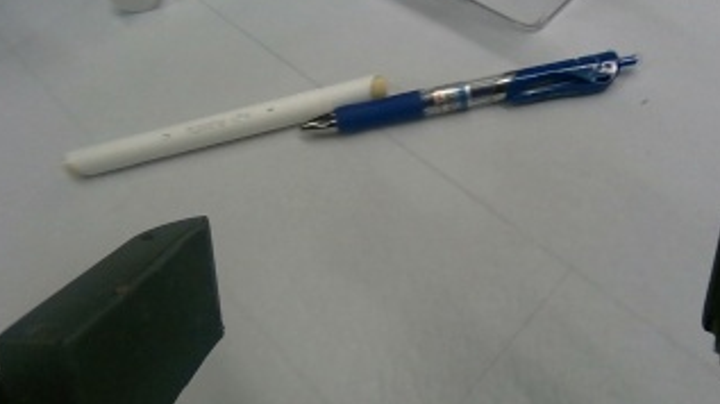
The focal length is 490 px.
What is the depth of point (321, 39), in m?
0.249
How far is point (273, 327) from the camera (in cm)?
17.9
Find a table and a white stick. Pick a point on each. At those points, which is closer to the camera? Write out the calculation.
Table: at (571, 307), depth ≈ 17.0 cm
White stick: at (216, 123), depth ≈ 22.0 cm
Comparison: 17.0 < 22.0
Answer: table
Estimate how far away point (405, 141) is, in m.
0.212
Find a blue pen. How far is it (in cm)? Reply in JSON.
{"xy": [469, 98], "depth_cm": 21.1}
